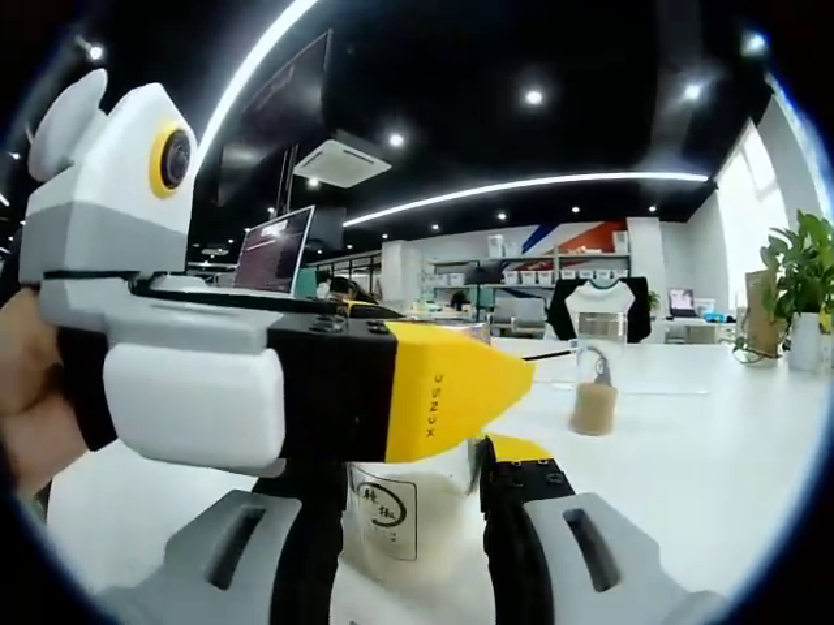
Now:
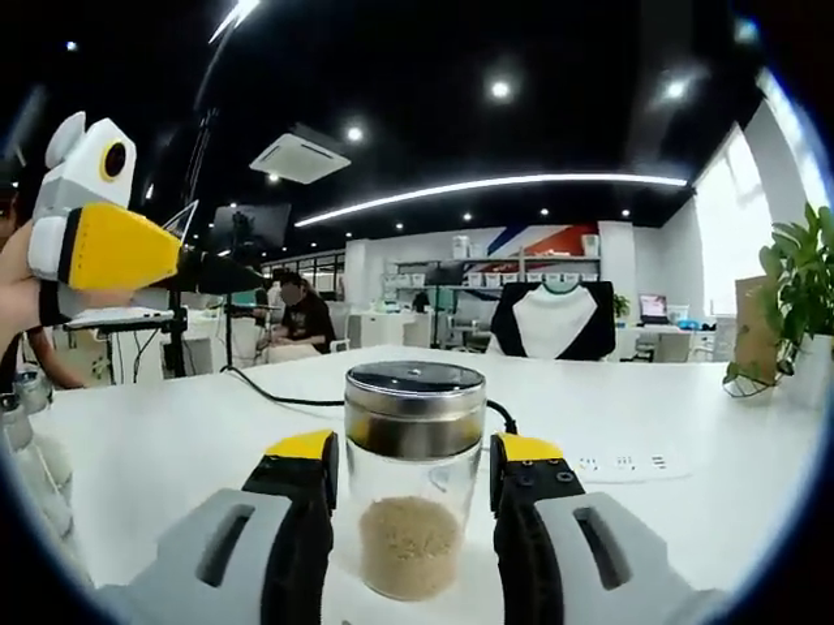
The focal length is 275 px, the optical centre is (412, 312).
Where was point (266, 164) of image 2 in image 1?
[307, 170]
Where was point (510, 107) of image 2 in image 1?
[541, 112]
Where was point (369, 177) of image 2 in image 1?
[407, 181]
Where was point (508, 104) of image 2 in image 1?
[540, 110]
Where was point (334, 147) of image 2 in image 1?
[374, 152]
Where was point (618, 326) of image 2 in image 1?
[651, 319]
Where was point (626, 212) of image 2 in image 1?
[653, 208]
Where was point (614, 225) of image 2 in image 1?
[642, 221]
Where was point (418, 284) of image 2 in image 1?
[456, 283]
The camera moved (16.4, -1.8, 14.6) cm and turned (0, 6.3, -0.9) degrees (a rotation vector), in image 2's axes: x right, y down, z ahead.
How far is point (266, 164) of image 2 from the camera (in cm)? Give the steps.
Same point in image 1: (307, 170)
Lens distortion: too large to triangulate
Depth ≈ 258.1 cm
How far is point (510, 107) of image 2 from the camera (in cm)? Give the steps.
Same point in image 1: (541, 112)
Lens distortion: too large to triangulate
Depth ≈ 210.4 cm
